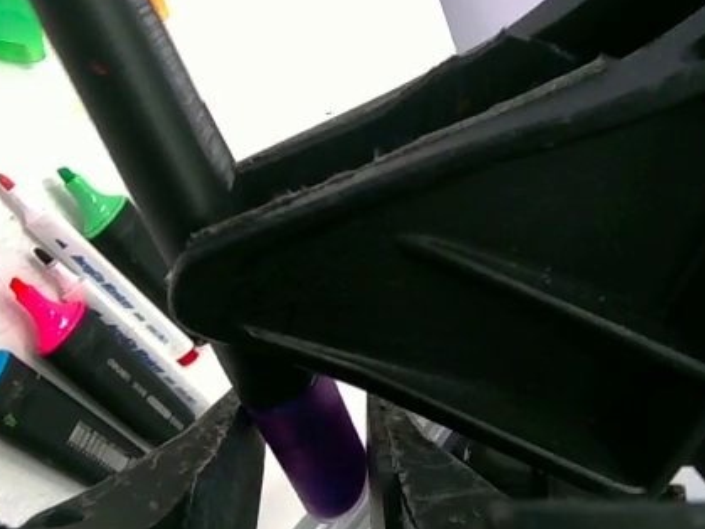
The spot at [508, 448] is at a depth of 10.1cm.
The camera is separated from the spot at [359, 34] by 50.3cm.
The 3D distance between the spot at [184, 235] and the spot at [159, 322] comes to 20.3cm.
